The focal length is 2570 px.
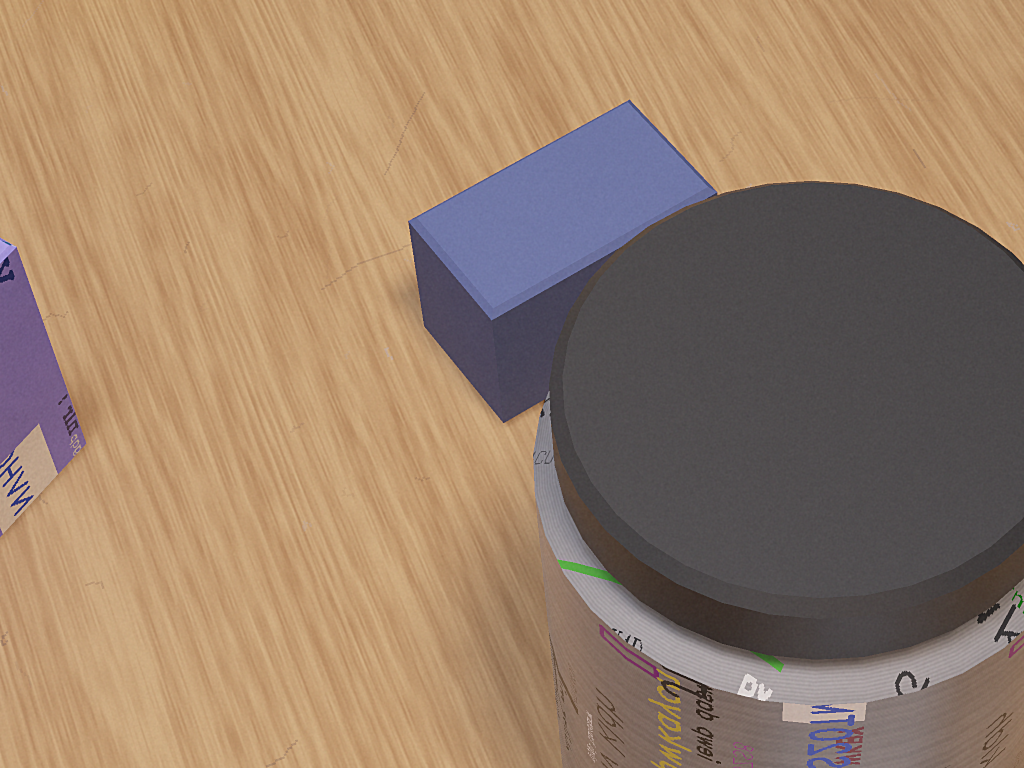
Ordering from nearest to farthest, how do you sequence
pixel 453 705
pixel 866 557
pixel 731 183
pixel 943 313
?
pixel 866 557, pixel 943 313, pixel 453 705, pixel 731 183

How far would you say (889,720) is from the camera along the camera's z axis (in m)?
0.356

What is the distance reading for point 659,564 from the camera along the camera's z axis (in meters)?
0.343

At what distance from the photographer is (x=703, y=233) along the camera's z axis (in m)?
0.374

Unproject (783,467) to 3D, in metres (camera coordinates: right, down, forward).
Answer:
(0.037, 0.011, 0.350)

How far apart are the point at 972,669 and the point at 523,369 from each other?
15.1cm

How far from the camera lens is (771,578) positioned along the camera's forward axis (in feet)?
1.114

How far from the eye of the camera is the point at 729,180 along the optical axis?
20.73 inches

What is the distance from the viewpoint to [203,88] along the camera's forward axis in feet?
1.805

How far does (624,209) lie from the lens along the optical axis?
47.8cm

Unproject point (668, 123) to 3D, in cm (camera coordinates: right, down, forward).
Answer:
(3.3, -5.4, 53.6)

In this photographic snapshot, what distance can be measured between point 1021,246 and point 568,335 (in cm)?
17.5

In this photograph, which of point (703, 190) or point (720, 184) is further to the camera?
point (720, 184)

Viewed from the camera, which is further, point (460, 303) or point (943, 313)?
point (460, 303)

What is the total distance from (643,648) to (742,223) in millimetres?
64

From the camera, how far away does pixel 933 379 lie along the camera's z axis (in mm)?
356

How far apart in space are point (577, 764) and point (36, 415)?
129 millimetres
